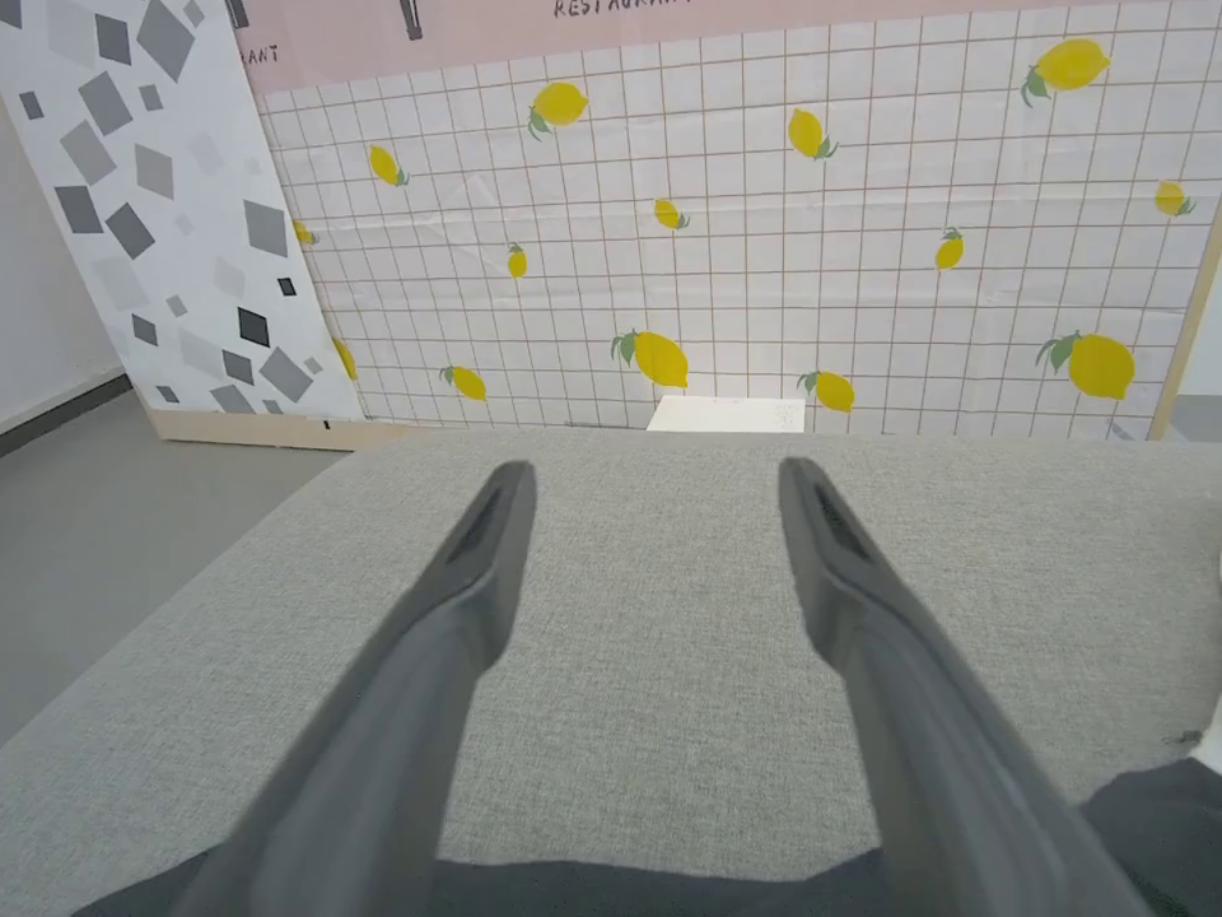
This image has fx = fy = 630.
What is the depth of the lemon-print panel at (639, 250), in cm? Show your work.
Real span: about 127.2 cm
Edges: (311, 272), (1216, 213)
Span in pixels = sqrt((1216 - 311)^2 + (272 - 213)^2) = 907 px
Distance from the camera = focal length * real span / span in pixels = 630 * 127.2 / 907 = 88.4 cm
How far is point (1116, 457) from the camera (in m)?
0.364
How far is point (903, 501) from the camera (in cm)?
33.9
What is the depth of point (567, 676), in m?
0.260
